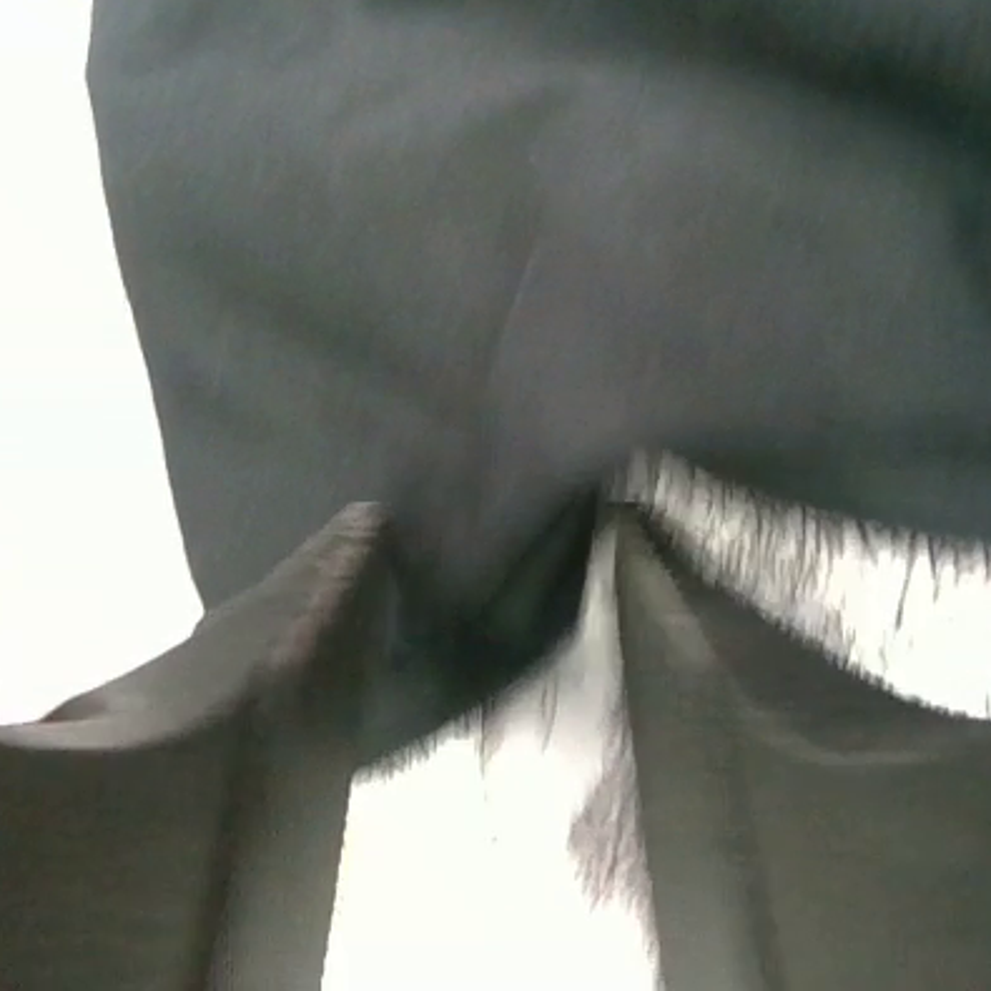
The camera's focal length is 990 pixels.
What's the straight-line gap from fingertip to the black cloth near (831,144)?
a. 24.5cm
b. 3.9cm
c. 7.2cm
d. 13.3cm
c
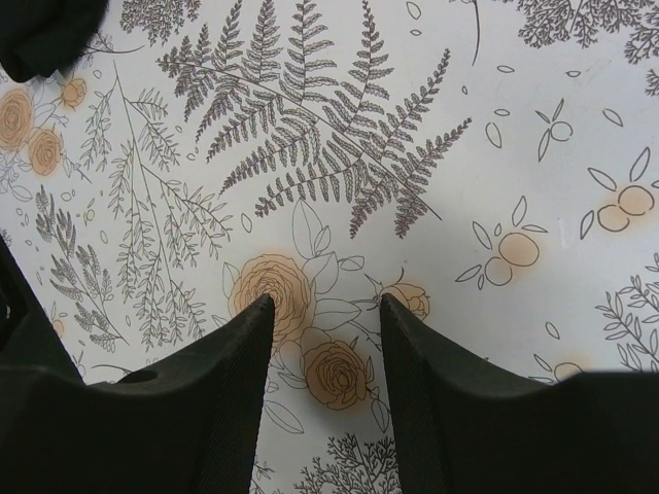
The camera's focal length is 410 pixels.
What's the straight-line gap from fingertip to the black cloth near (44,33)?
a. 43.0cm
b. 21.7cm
b
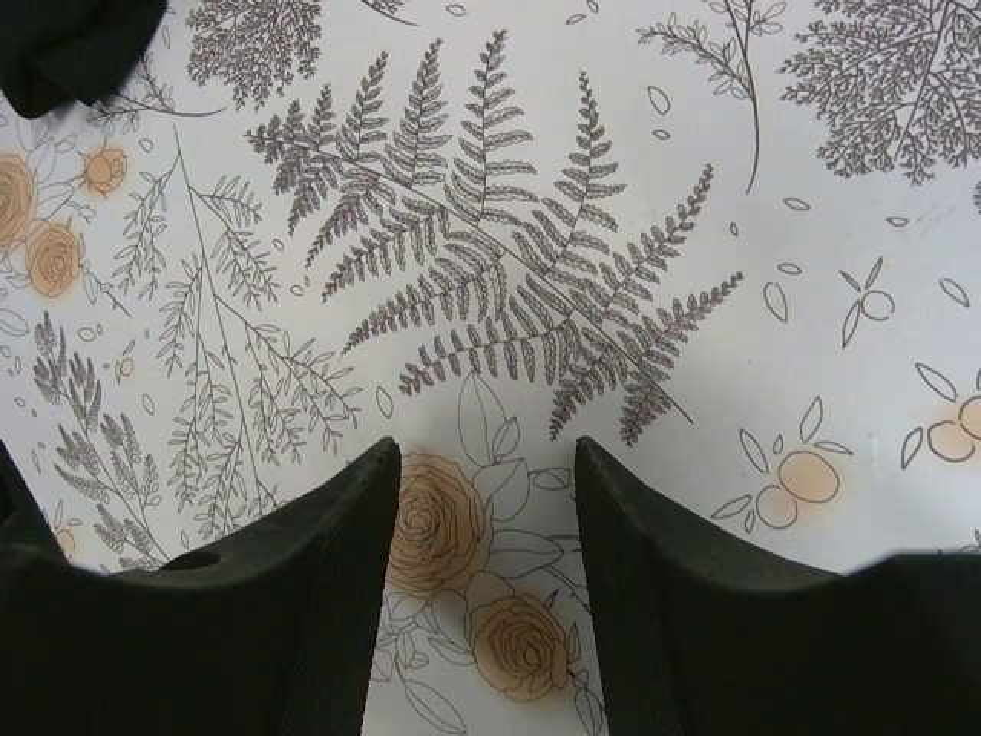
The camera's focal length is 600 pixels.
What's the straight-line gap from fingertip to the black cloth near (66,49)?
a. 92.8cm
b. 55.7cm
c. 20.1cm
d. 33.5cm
c
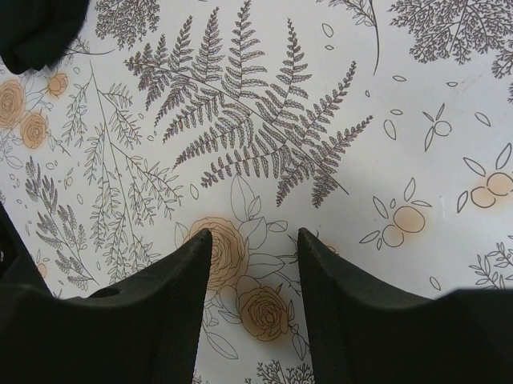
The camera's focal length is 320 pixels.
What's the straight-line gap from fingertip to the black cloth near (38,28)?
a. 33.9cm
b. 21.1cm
b
